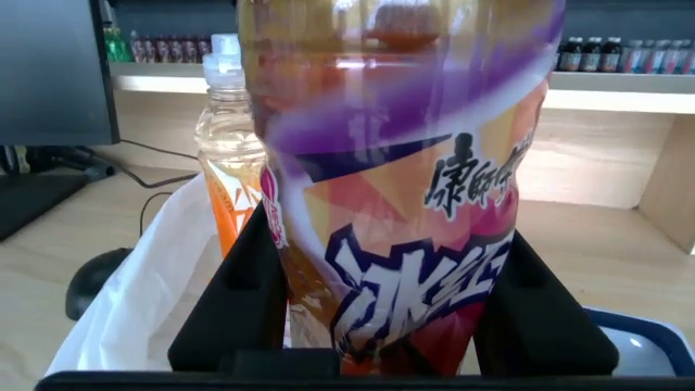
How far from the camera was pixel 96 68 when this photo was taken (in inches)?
15.73

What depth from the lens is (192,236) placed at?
29.9 cm

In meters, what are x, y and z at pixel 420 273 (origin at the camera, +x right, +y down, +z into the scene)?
(0.015, 0.015, 0.072)

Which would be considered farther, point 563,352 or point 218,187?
point 218,187

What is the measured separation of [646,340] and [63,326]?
444 mm

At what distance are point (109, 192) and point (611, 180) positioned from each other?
2.341ft

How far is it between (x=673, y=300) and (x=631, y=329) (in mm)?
171

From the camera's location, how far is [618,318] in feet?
0.762

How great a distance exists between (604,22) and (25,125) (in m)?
1.910

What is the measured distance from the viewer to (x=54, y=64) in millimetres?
398

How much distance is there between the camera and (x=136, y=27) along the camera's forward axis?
173.5cm

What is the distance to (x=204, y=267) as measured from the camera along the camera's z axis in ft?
1.096

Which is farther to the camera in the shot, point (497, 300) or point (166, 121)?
point (166, 121)

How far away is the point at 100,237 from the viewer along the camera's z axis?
0.438 metres

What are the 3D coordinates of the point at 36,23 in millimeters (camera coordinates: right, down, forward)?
(-329, -189, 386)

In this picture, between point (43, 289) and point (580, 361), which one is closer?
point (580, 361)

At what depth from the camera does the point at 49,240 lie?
1.426ft

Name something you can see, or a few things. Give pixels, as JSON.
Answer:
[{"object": "tea bottle", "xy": [402, 186]}]
